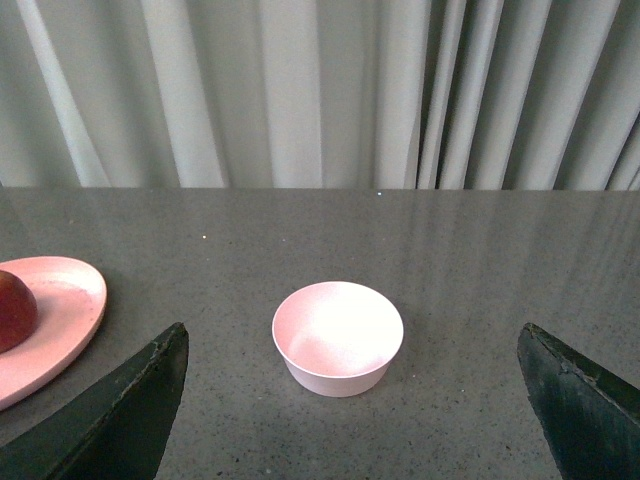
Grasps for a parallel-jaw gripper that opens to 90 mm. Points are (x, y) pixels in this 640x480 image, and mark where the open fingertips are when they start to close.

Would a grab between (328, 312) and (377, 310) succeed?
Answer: No

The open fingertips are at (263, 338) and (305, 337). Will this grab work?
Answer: Yes

